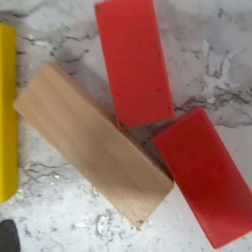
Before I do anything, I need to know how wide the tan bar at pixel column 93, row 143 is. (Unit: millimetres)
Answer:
31 mm
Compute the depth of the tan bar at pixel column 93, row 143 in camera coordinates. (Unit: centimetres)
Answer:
13 cm
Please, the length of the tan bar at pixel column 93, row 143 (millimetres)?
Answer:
89 mm
